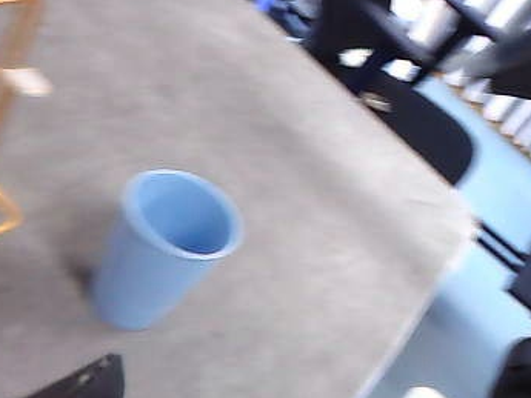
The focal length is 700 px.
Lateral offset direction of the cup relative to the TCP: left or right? left
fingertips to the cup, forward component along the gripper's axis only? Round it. 32 cm
